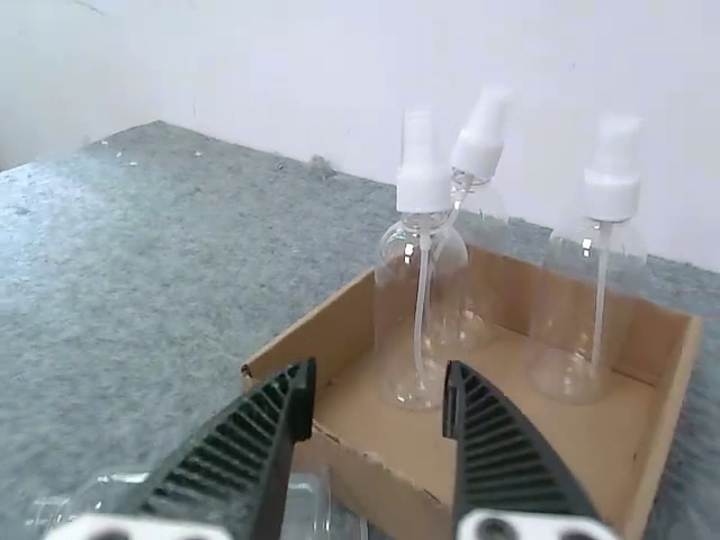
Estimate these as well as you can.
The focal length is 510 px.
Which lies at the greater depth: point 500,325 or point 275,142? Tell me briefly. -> Point 275,142 is deeper.
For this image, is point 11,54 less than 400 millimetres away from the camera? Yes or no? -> No
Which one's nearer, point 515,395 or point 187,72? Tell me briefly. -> Point 515,395 is nearer.
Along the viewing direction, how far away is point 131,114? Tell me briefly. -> About 778 millimetres.
